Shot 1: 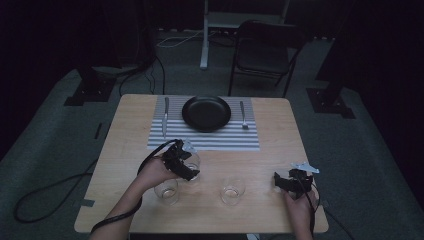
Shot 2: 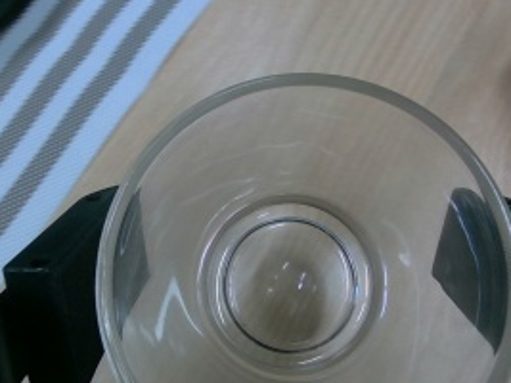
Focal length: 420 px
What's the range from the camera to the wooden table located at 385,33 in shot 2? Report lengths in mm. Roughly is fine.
Approx. 205 millimetres.
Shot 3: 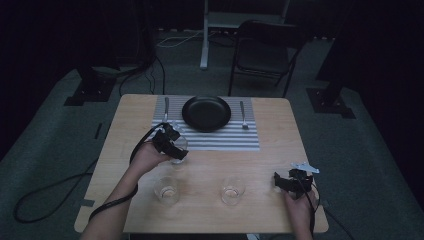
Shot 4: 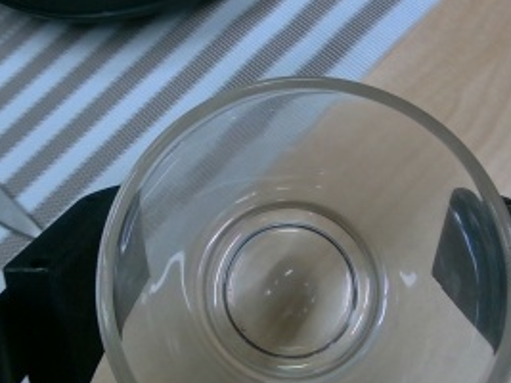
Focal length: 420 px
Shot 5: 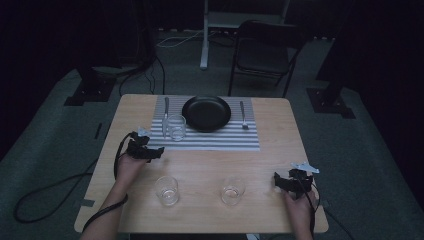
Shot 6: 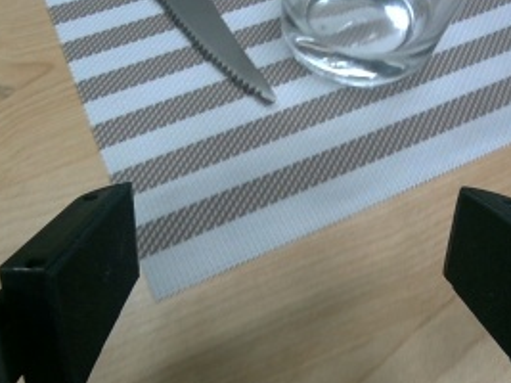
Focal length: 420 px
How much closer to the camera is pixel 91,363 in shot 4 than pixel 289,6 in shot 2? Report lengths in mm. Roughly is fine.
138 millimetres.
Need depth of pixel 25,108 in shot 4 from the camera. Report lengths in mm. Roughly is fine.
Approx. 215 millimetres.
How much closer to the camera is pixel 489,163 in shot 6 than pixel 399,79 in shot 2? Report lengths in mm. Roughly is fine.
46 millimetres.
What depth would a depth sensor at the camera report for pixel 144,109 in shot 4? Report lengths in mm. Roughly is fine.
Approx. 209 millimetres.
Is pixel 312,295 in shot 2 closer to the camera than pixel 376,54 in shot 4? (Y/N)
Y.
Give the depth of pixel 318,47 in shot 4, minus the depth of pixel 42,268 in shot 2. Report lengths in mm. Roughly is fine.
144 millimetres.
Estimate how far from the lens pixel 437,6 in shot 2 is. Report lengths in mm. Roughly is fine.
Approx. 208 millimetres.
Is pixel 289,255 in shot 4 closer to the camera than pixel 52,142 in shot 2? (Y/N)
Y.
